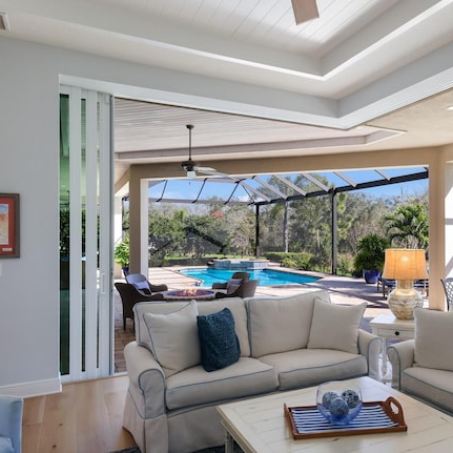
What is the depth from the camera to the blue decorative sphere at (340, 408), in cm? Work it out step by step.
Opposite edges: (338, 396), (338, 419)
True size across the view ~ 11.7 cm
Size in the image = 419 - 396 = 23 px
Focal length ~ 430 px
Distance = focal length * true size / size in the image = 430 * 11.7 / 23 = 218.7 cm
